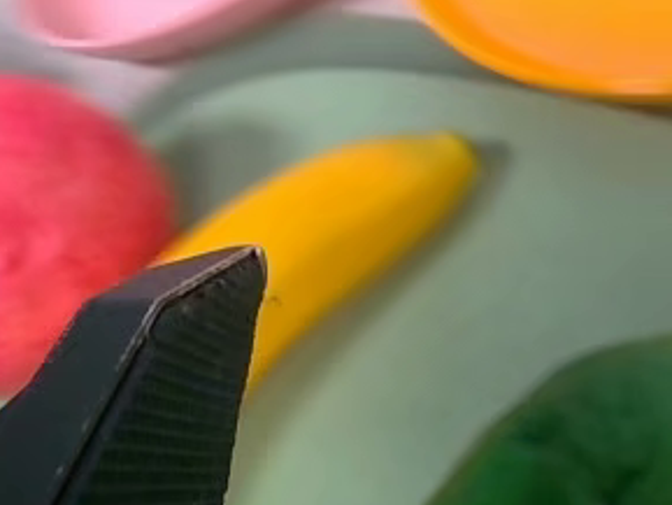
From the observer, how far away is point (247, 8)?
0.920 ft

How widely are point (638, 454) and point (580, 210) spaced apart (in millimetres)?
76

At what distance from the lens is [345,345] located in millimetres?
195

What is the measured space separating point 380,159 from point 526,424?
85mm

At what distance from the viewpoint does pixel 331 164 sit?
205mm

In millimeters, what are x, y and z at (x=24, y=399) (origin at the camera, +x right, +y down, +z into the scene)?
(-22, 11, 71)

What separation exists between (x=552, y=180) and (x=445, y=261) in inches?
1.13

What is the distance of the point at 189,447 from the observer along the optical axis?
3.25 inches

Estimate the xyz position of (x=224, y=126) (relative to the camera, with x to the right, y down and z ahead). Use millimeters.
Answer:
(-30, -35, 262)

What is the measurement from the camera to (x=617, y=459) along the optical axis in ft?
0.385

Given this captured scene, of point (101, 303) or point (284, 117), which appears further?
point (284, 117)

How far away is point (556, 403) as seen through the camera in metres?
0.132

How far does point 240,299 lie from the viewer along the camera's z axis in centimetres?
9.8

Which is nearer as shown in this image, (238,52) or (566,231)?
(566,231)

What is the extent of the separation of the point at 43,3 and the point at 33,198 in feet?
0.539

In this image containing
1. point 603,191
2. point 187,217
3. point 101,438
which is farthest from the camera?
point 187,217

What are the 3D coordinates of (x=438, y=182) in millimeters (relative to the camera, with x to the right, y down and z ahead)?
(22, -15, 197)

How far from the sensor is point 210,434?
3.49 inches

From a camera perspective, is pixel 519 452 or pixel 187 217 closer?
pixel 519 452

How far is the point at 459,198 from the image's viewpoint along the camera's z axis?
7.91 inches

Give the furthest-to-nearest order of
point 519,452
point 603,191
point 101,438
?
1. point 603,191
2. point 519,452
3. point 101,438

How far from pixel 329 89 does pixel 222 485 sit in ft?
0.554

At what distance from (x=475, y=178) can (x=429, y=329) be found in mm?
37
